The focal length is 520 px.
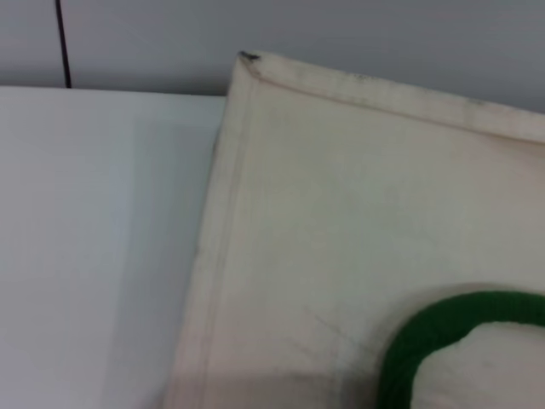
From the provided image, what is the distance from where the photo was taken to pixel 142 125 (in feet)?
0.88

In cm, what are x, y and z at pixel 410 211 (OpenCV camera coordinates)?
(7.2, 0.2, 25.8)

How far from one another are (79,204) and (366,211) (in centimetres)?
13.7

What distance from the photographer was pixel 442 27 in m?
0.28

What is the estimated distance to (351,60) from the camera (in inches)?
11.53

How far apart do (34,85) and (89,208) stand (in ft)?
0.28

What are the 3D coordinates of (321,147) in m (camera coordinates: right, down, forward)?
(0.027, -0.029, 0.258)

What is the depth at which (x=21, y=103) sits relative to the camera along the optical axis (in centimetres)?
26.3

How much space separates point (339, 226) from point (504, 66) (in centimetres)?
15.4

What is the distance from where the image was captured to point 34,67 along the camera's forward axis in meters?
0.28

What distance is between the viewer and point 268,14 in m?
0.26

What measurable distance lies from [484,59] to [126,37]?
20.1 cm

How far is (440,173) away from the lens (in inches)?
10.52

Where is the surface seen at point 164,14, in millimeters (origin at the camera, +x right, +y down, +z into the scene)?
(-50, -94, 256)

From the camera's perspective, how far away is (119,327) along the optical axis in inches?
9.05

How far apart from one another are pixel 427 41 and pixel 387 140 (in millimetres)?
67

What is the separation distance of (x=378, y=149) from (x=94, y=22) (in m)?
0.15

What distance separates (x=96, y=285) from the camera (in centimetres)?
23.4

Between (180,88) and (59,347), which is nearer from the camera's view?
(59,347)
